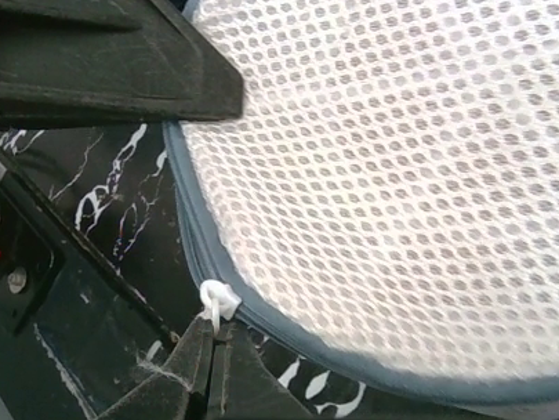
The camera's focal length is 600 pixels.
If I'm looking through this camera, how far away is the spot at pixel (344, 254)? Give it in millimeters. Approximately 133 millimeters.
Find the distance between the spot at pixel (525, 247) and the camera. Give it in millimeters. 120 millimeters.
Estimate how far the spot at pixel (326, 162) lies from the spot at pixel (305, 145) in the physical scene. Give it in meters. About 0.007 meters.
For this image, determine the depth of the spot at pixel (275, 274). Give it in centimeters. I'd say 13.6 centimeters.
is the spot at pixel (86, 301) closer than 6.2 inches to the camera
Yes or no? No.
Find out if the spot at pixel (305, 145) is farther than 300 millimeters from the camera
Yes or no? No.
